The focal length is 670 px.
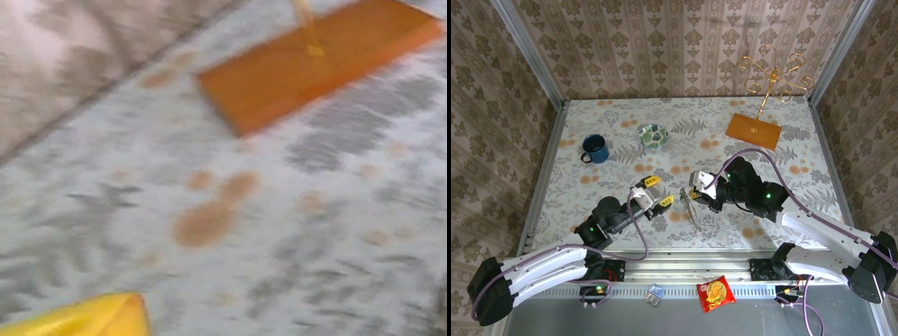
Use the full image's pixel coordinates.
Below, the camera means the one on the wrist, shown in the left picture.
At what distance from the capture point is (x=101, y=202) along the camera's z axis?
1.825 feet

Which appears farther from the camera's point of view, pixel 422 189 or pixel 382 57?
pixel 382 57

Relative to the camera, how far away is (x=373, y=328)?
0.362 m

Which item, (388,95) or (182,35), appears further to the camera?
(182,35)

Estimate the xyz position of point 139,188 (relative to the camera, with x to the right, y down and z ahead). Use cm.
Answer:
(-6.5, 1.4, 55.6)

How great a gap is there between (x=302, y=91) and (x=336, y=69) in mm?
38

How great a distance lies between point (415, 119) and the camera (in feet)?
1.627

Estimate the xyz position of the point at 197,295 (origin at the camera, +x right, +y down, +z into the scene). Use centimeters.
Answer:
(-1.4, 7.7, 43.3)

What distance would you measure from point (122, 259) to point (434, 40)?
325mm

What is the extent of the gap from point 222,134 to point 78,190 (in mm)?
126

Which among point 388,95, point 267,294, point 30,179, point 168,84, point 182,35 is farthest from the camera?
point 182,35

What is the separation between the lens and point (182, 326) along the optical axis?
417 mm

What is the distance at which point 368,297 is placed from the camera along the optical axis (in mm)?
380

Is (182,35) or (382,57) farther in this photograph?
(182,35)

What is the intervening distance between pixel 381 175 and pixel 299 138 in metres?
0.093

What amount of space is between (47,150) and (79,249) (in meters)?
0.178

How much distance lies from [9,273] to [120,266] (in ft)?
0.304

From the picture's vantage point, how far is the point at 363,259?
0.403 meters

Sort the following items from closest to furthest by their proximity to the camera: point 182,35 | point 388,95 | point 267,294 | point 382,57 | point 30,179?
point 267,294 < point 388,95 < point 382,57 < point 30,179 < point 182,35

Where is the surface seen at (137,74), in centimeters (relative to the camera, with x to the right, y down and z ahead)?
(-9.1, -10.2, 74.1)

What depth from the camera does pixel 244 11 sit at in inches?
31.03

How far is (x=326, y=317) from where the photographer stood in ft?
1.249

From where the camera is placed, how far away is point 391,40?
57.6 centimetres
